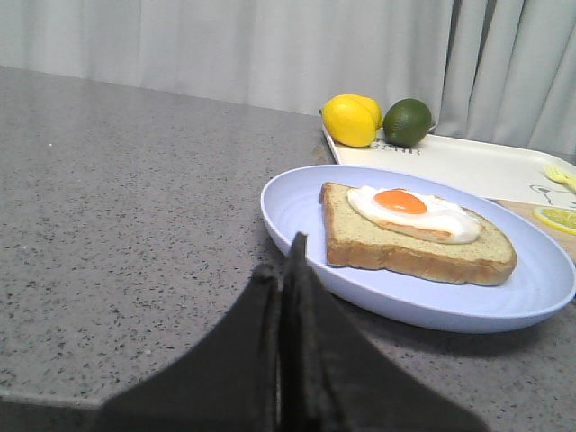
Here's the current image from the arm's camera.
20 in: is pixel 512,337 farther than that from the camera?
no

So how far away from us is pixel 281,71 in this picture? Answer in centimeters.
Somewhere near 75.4 cm.

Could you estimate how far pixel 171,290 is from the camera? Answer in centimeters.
25.9 cm, roughly.

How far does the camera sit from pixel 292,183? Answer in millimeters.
It's roughly 383 mm from the lens.

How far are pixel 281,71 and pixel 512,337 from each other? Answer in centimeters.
That's roughly 58.9 cm.

